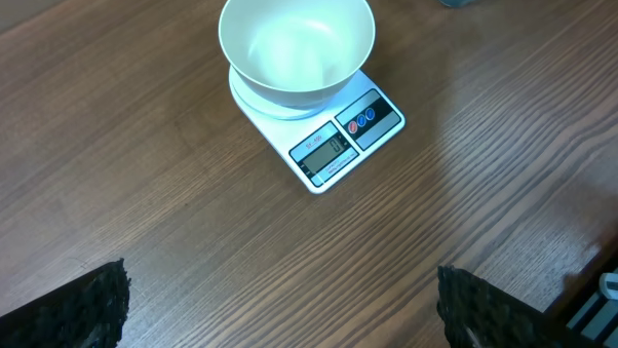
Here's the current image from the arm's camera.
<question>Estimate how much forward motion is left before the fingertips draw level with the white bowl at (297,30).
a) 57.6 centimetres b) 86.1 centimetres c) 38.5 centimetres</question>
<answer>c) 38.5 centimetres</answer>
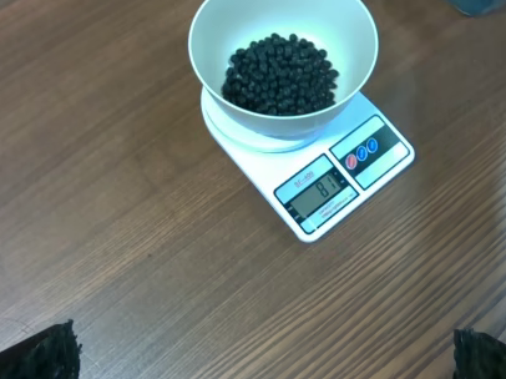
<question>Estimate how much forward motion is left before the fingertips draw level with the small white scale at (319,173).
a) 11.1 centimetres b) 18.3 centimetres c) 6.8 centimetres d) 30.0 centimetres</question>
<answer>d) 30.0 centimetres</answer>
